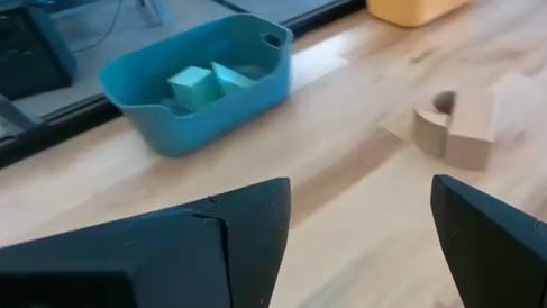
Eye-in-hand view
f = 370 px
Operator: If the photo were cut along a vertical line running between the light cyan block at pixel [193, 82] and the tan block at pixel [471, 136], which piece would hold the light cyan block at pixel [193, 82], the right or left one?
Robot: left
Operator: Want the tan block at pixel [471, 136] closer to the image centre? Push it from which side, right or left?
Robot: right
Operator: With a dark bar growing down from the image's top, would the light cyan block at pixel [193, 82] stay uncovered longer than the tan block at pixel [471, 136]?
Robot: no
